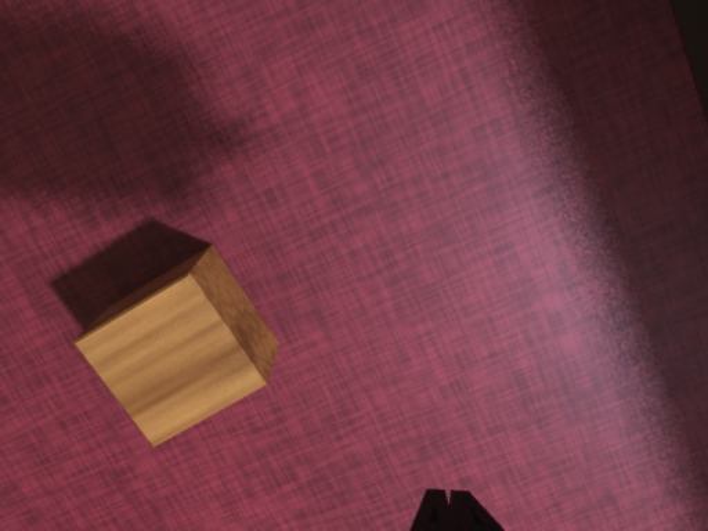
<question>Less than 25 inches from the camera: is that where the surface at x=32, y=454 is? (yes/no)</question>
<answer>yes</answer>
<question>Are the camera and the block @ x=180, y=347 separated by more than 4 inches? (yes/no)</question>
<answer>yes</answer>
<question>distance the surface at x=665, y=108 and the surface at x=151, y=256</question>
<answer>Roughly 6.8 inches.</answer>
<question>Depth to the surface at x=151, y=256, please.</question>
<answer>9.2 inches, roughly.</answer>
<question>Find the distance between the surface at x=508, y=216 and the camera.</question>
<answer>Looks like 9.0 inches.</answer>
<question>depth from camera for the surface at x=356, y=322</question>
<answer>9.4 inches or so.</answer>
<question>depth of the surface at x=665, y=108</question>
<answer>Maybe 8.6 inches.</answer>
<question>What is the Euclidean distance between the surface at x=32, y=454 and the block @ x=180, y=347?</question>
<answer>Looks like 3.7 inches.</answer>
